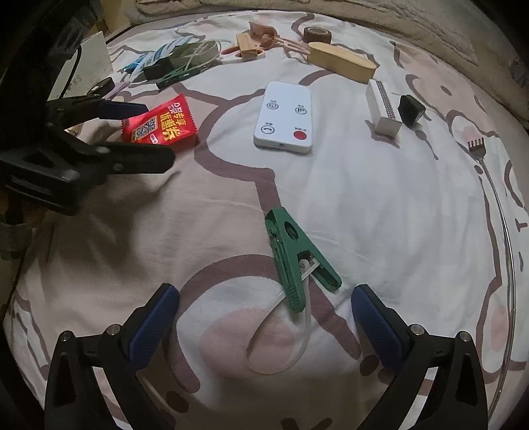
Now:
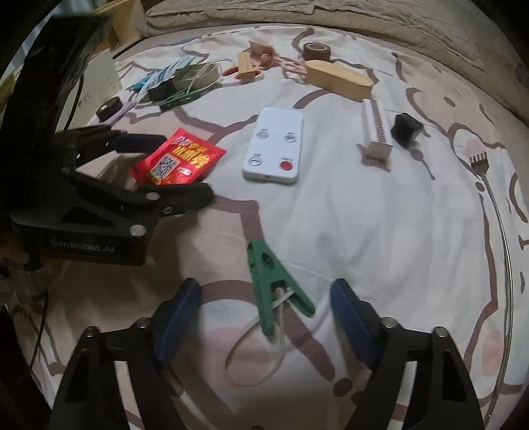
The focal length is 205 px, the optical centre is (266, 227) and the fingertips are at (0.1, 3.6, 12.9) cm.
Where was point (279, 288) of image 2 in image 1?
[303, 260]
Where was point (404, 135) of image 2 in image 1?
[409, 116]
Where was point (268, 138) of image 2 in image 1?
[279, 109]
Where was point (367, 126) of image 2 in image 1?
[376, 103]
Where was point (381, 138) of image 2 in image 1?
[390, 114]
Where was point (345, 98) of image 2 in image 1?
[348, 78]
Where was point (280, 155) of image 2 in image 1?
[293, 125]
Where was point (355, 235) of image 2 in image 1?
[372, 206]
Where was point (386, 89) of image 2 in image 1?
[387, 73]
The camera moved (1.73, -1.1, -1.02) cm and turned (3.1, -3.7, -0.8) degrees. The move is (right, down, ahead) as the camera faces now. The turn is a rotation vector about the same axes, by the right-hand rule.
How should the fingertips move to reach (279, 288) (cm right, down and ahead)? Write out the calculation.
Match in image 1: (303, 260)
Lens distortion: small
Corrected for the turn = (303, 260) rotated by (-3.1, 3.7, 0.8) degrees = (317, 273)
Parallax in x = 317 − 279 = 38 px
Pixels from centre = 317 − 266 = 51 px
Depth = (focal length × move right − pixels from centre × move ahead) ÷ parallax = (205 × 1.73 − 51 × (-1.02)) ÷ 38 = (354.65 − (-52.02)) ÷ 38 = 406.67 ÷ 38 = 10.7 cm
Right of the camera = (x − centre x) × depth ÷ focal length = (279 − 266) × 10.7 ÷ 205 = 0.7 cm
Down from the camera = (y − centre y) × depth ÷ focal length = (288 − 227) × 10.7 ÷ 205 = 3.2 cm
Offset = (right, down, depth) − fingertips = (0.7, 3.2, 10.7) − (0.1, 3.6, 12.9) = (0.6, -0.4, -2.2) cm
Between the fingers? yes
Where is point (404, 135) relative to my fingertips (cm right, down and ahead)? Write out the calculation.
Match in image 1: (409, 116)
Lens distortion: too large to triangulate
Estimated depth ≈ 13.7 cm
Right of the camera ≈ 12.3 cm
Down from the camera ≈ -8.2 cm
Offset = (right, down, depth) − fingertips = (12.3, -8.2, 13.7) − (0.1, 3.6, 12.9) = (12.2, -11.8, 0.8) cm
Between the fingers? no
